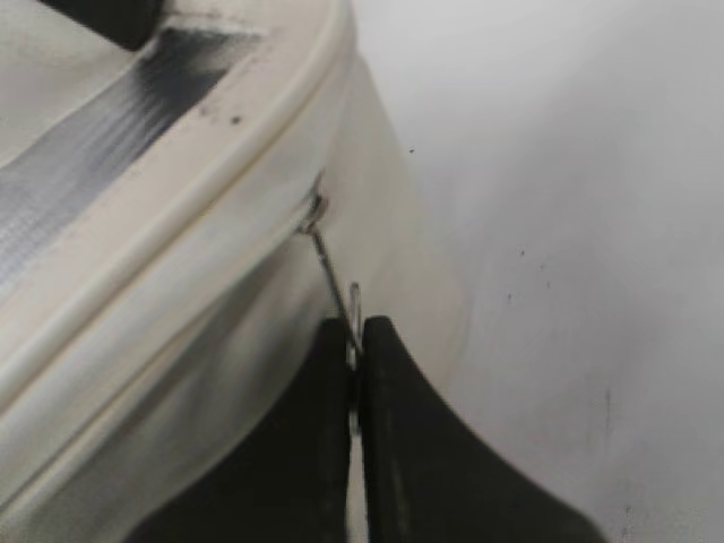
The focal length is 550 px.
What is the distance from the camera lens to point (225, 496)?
0.06 metres

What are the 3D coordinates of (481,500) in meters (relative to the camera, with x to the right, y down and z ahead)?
(0.013, 0.027, 0.061)

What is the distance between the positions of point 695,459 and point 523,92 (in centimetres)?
15.5

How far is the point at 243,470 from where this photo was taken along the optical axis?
2.71 inches

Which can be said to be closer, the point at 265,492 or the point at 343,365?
the point at 265,492

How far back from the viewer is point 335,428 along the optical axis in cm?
8.1

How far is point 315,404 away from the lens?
0.279 ft

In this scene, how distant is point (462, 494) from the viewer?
0.205ft

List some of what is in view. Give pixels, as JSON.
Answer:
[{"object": "zipper", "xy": [316, 212]}]

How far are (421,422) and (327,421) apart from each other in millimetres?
14

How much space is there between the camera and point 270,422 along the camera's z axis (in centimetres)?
8.1

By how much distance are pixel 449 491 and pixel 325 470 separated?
0.02m

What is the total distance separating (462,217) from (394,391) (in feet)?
0.48

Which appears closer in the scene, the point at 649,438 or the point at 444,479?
the point at 444,479

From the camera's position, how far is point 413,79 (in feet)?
0.88

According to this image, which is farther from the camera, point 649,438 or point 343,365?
point 649,438

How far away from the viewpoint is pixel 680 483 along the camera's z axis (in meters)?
0.16

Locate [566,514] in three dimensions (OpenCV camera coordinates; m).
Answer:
(0.021, 0.027, 0.058)
